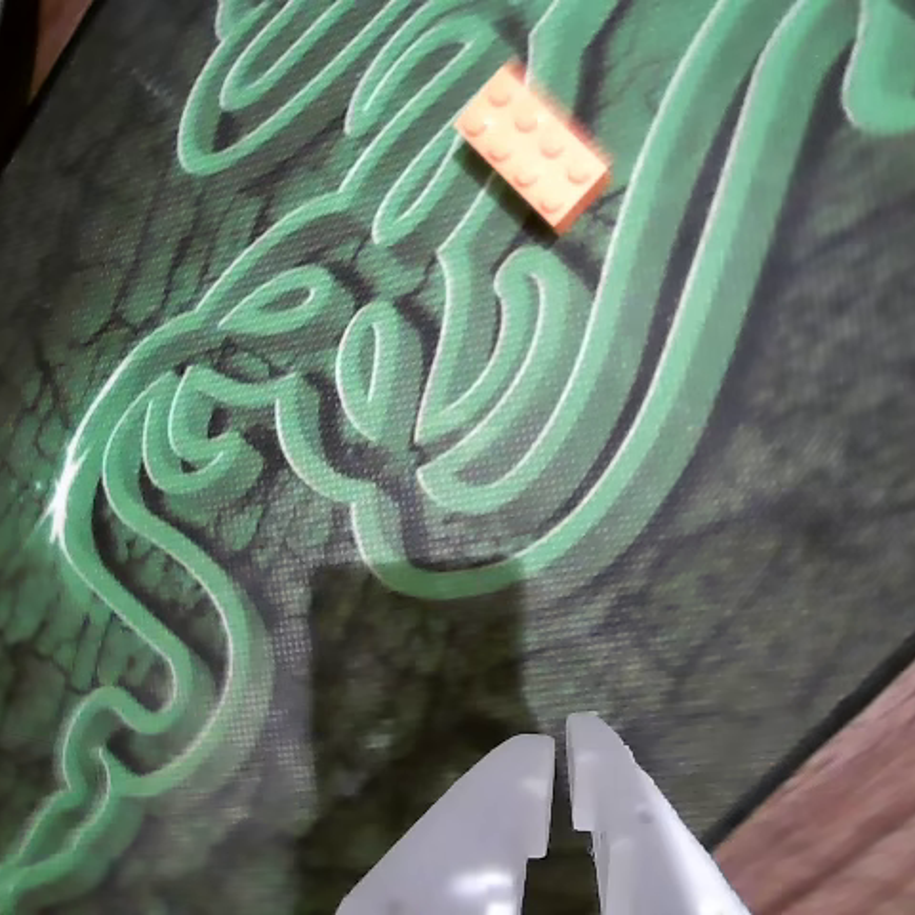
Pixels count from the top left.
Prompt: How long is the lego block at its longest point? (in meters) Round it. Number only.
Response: 0.04

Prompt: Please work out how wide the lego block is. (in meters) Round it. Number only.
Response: 0.02

